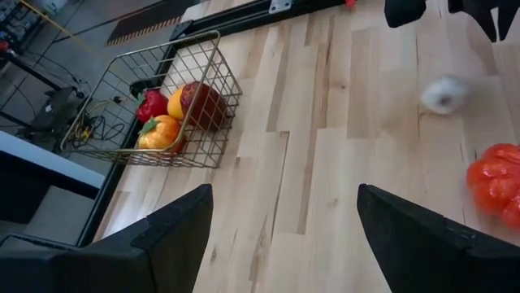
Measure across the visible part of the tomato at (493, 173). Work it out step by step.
Actual size: about 6.4 cm
Opposite edges: (493, 146), (493, 214)
Apparent size = 214 - 146 = 68 px
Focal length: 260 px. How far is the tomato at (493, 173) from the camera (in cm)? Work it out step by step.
Depth = focal length * actual size / apparent size = 260 * 6.4 / 68 = 24.5 cm
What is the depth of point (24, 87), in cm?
329.7
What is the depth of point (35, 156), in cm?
140.6
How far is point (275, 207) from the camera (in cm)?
36.4
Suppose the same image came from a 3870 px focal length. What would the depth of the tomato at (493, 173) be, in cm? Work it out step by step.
Depth = focal length * actual size / apparent size = 3870 * 6.4 / 68 = 364.2 cm
